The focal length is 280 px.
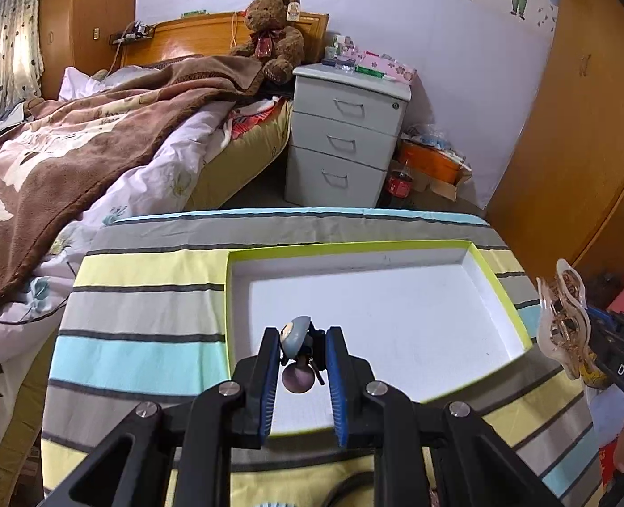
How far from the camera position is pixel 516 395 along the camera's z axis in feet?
0.634

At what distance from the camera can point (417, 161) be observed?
3.570 ft

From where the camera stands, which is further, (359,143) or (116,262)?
(359,143)

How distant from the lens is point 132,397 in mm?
153

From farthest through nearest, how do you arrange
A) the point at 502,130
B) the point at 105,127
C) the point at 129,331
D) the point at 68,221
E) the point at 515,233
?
1. the point at 502,130
2. the point at 515,233
3. the point at 105,127
4. the point at 68,221
5. the point at 129,331

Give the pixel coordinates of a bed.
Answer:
(60,172)

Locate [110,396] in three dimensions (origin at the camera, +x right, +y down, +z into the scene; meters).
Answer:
(-0.155, 0.109, 0.148)

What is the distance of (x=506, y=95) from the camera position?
919mm

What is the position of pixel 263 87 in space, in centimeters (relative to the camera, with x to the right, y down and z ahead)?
(-17.9, -64.0, 90.8)

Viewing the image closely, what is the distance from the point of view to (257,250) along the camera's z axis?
9.23 inches

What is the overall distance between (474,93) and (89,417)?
5.113 ft

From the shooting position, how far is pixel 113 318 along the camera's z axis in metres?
0.195

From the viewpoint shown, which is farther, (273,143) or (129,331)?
(273,143)

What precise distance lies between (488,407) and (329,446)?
154mm

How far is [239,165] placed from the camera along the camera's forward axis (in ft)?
2.534

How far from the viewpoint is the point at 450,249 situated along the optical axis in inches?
11.59

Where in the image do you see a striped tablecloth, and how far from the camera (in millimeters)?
[140,310], 206 millimeters

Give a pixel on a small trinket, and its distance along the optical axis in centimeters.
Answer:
[295, 343], 11.0 centimeters

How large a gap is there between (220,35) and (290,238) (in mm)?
1477

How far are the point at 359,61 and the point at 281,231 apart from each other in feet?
3.419
